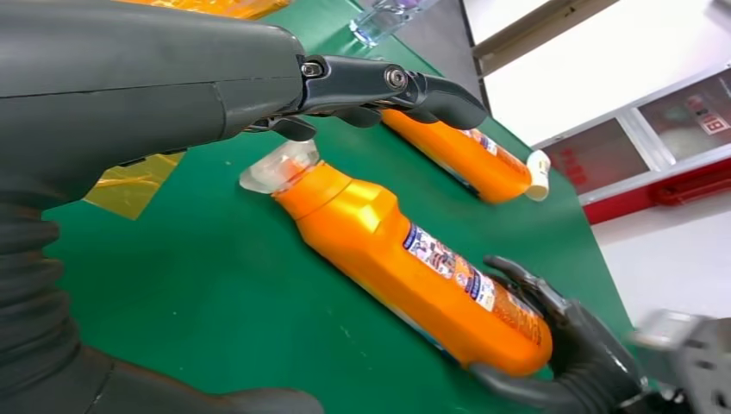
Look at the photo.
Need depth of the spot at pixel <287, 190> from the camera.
About 23.1 centimeters.

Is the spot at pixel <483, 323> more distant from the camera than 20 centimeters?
Yes.

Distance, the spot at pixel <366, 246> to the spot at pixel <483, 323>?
About 9.2 centimeters.

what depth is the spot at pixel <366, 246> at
About 22.8 centimeters.

